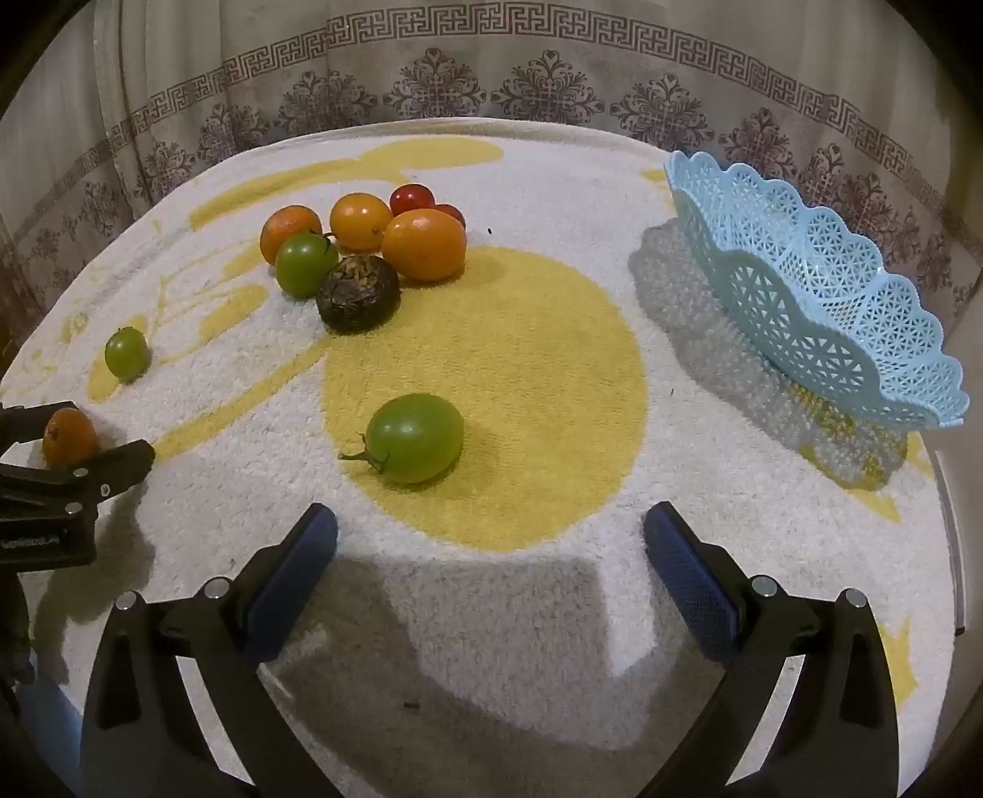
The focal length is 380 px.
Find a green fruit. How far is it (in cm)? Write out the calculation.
Pixel: (415, 436)
Opposite edges: (383, 476), (445, 399)
Apparent size = √((445 − 383)² + (476 − 399)²) = 99 px
Actual size ≈ 2.9 cm
Distance from the camera = focal length × actual size / apparent size = 380 × 2.9 / 99 = 11.1 cm
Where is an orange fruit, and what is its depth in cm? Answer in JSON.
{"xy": [424, 242], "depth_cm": 16.1}
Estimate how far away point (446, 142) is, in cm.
33.6
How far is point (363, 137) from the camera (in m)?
0.369
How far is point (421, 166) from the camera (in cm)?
27.9
